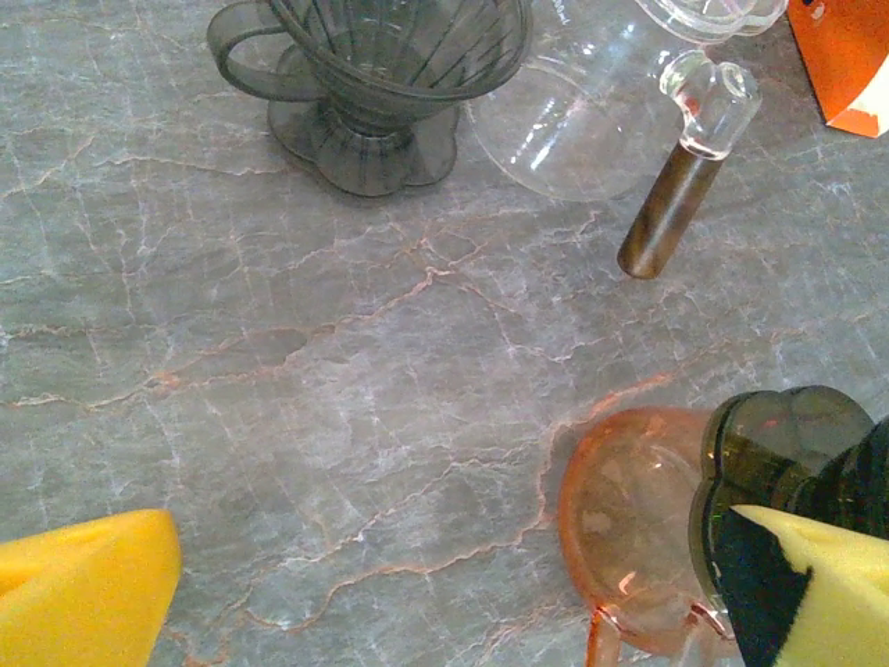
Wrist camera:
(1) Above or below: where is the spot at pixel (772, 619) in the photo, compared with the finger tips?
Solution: Below.
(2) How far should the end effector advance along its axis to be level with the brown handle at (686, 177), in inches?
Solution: About 6.3 in.
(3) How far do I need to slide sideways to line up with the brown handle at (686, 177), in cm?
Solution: Right: 9.8 cm.
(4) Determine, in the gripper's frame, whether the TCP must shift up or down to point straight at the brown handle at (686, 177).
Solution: Up.
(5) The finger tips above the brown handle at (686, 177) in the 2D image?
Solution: No.
